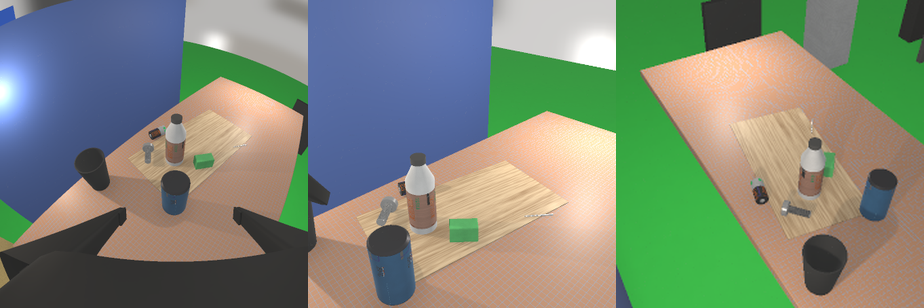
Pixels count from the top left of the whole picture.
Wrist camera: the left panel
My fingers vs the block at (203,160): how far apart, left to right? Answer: right: 8.2 centimeters
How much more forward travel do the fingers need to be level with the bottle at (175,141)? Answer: 35.5 centimeters
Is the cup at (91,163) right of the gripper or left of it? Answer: left
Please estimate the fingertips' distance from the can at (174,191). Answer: 24.2 centimeters
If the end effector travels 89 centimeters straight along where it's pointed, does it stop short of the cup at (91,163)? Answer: no
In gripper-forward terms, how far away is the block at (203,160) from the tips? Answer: 40.8 centimeters
